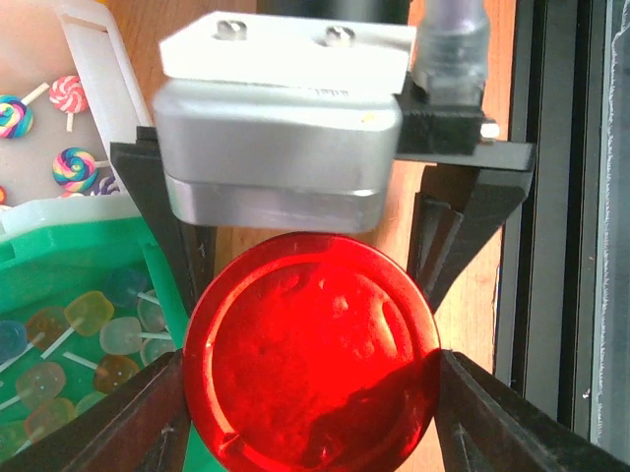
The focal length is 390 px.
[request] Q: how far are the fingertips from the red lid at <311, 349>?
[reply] 9 millimeters
